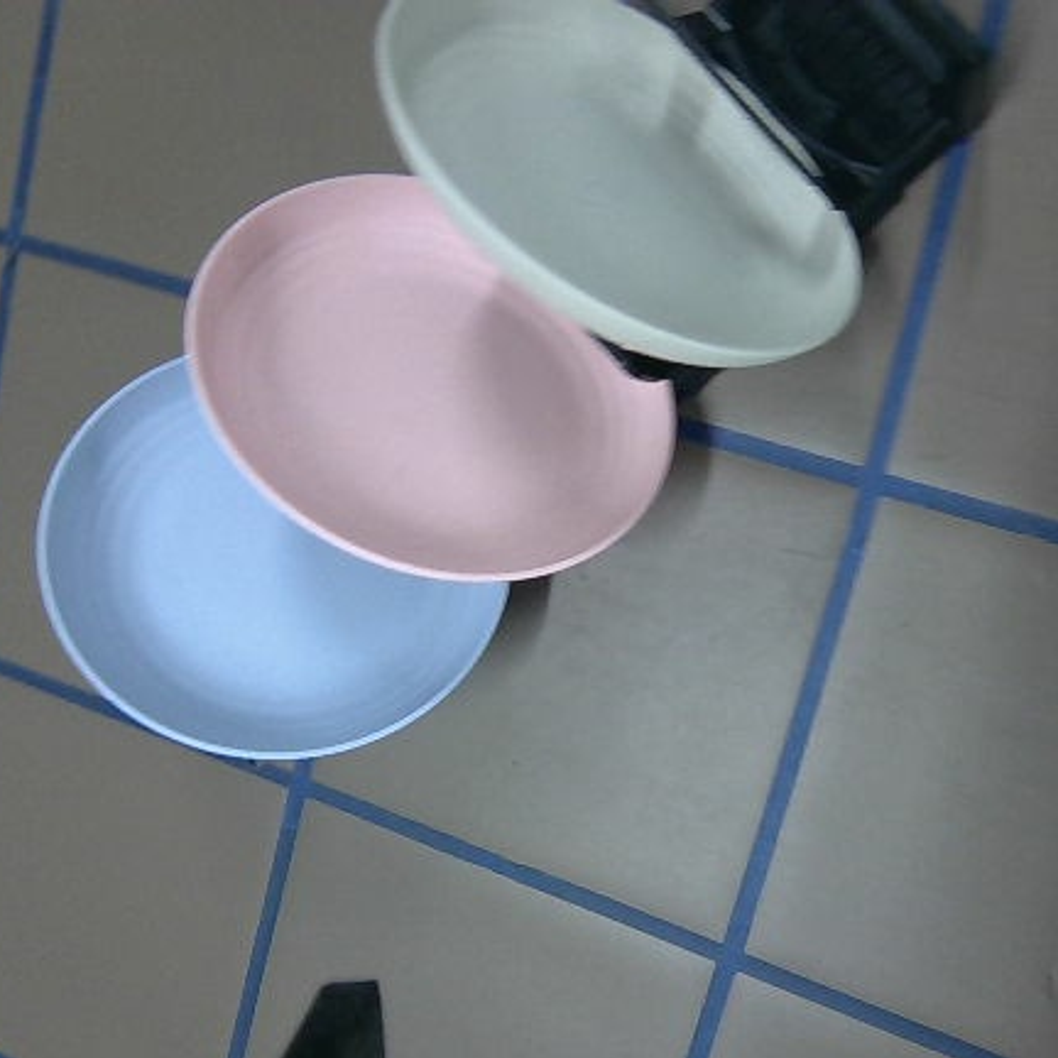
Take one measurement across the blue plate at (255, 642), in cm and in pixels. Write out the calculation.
Real span ≈ 19.3 cm
Opposite edges: (58, 468), (415, 718)
Span in the image = √((415 − 58)² + (718 − 468)²) = 436 px
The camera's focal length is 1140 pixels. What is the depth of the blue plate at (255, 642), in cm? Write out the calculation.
Depth = focal length × real span ÷ span in the image = 1140 × 19.3 ÷ 436 = 50.5 cm
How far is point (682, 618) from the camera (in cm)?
54.0
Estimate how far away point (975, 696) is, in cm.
50.7
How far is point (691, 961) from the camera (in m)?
0.555
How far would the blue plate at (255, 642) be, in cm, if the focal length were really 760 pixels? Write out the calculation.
Depth = focal length × real span ÷ span in the image = 760 × 19.3 ÷ 436 = 33.6 cm
